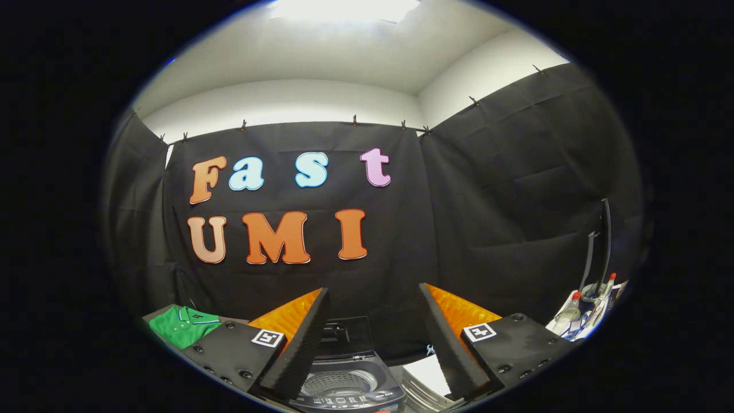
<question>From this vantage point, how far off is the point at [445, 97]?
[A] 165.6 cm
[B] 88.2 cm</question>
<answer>[A] 165.6 cm</answer>
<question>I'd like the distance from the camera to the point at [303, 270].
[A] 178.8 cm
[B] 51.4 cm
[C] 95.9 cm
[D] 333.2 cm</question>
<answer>[C] 95.9 cm</answer>
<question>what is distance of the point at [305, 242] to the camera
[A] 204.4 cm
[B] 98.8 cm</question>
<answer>[B] 98.8 cm</answer>
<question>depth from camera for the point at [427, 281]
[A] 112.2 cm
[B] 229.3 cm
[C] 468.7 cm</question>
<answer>[A] 112.2 cm</answer>
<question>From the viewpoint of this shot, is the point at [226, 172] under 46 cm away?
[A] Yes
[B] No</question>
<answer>[B] No</answer>
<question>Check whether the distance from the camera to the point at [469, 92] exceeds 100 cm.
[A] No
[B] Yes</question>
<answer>[B] Yes</answer>
